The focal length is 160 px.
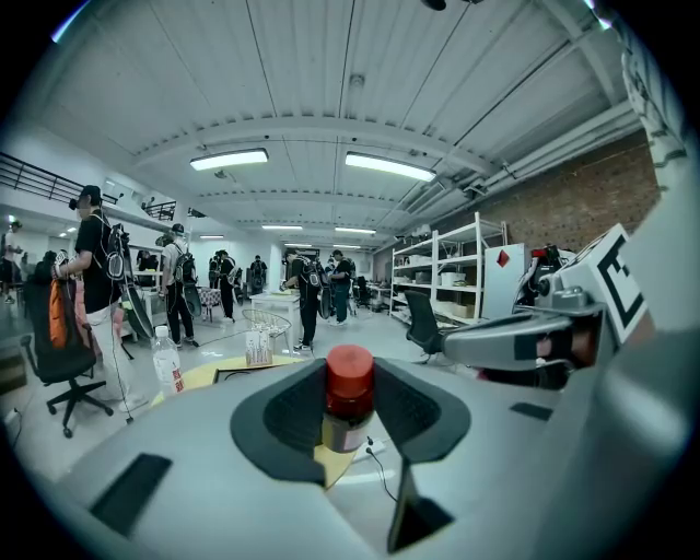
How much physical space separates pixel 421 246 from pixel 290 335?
2.967 meters

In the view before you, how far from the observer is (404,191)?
119.53 inches

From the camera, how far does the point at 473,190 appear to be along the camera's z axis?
7.387 ft

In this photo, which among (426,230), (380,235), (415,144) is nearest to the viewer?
(415,144)

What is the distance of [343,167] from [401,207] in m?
1.724

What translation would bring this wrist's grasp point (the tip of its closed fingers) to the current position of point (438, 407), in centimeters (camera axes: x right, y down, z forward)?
(2.7, -0.3, -5.9)

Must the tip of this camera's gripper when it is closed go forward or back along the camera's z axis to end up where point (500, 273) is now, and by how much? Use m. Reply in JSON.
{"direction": "forward", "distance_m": 1.392}

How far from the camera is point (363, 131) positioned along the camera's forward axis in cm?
148.3

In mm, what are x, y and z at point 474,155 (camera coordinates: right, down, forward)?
(1748, -1733, 1659)

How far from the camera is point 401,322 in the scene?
13.406ft

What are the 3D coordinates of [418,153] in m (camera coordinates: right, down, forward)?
(0.978, -1.785, 1.911)

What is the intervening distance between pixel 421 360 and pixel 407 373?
2470mm

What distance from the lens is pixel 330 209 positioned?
3971mm

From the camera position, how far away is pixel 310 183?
9.484ft

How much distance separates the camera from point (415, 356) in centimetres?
221.2

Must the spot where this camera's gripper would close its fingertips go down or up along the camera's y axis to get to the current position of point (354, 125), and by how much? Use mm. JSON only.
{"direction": "up", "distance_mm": 1799}

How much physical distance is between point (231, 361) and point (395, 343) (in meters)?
2.607

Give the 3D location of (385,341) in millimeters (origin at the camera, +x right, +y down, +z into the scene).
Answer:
(633, 1104, 2756)

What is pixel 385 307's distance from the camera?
5.319m

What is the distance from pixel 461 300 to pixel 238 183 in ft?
15.200

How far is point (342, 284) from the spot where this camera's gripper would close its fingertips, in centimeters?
332.8

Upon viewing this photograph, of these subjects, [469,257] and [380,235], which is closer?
[469,257]

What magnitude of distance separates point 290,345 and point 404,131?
9.806 ft

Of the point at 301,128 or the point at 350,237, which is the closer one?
the point at 301,128

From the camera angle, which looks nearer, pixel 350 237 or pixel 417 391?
pixel 417 391

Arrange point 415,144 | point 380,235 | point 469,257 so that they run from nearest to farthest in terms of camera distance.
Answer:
point 415,144 → point 469,257 → point 380,235

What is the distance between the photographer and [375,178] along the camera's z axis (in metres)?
2.678
